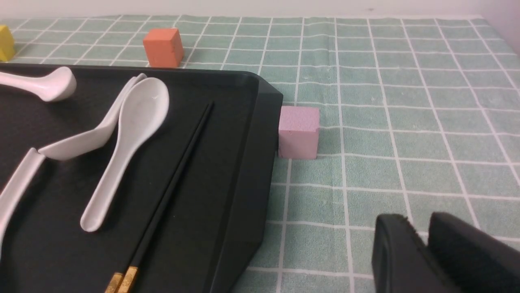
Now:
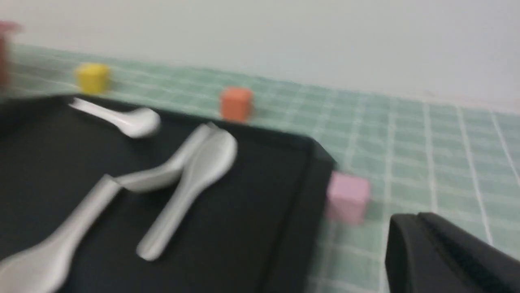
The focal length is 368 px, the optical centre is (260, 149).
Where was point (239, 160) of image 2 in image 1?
[179, 109]
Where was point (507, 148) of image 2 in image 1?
[453, 55]
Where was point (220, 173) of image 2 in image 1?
[156, 125]
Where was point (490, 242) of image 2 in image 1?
[447, 150]
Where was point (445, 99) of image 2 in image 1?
[387, 13]
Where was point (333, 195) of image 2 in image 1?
[284, 130]
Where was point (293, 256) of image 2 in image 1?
[248, 200]
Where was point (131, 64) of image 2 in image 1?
[40, 21]
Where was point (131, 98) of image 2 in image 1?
[46, 59]
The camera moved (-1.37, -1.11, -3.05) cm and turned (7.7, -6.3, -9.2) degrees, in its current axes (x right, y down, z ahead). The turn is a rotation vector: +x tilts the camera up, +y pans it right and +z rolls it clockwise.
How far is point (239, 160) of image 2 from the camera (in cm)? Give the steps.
In image 1: (179, 109)
Lens distortion: small
Corrected for the turn = (179, 109) rotated by (-7.7, 6.3, 9.2) degrees = (224, 150)
Parallax in x = 224 − 239 = -15 px
Pixels from centre = 224 − 260 = -36 px
Depth = (focal length × move right − pixels from centre × move ahead) / parallax = (368 × (-1.37) − (-36) × (-3.05)) / (-15) = (-504.16 − 109.8) / (-15) = -613.96 / (-15) = 40.9 cm
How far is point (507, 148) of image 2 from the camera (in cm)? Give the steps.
In image 1: (453, 55)
Lens distortion: small
Corrected for the turn = (453, 55) rotated by (-7.7, 6.3, 9.2) degrees = (513, 138)
Parallax in y = 138 − 148 = -10 px
Pixels from centre = 138 − 149 = -11 px
Depth = (focal length × move down − pixels from centre × move ahead) / parallax = (368 × (-1.11) − (-11) × (-3.05)) / (-10) = (-408.48 − 33.55) / (-10) = -442.03 / (-10) = 44.2 cm
